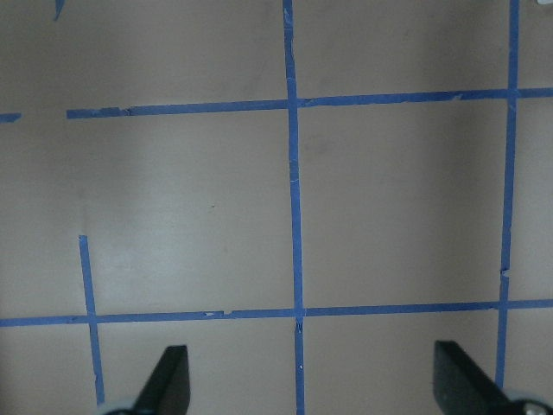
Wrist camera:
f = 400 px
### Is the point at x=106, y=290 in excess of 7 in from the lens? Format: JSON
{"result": true}

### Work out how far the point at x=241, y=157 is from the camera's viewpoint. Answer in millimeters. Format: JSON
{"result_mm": 444}

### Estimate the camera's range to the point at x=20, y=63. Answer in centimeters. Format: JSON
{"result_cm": 43.2}

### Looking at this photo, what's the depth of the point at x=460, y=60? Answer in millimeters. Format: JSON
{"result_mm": 425}

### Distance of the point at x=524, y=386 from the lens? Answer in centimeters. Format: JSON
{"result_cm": 47.8}

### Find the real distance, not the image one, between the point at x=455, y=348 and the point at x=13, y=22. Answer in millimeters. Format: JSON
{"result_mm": 516}

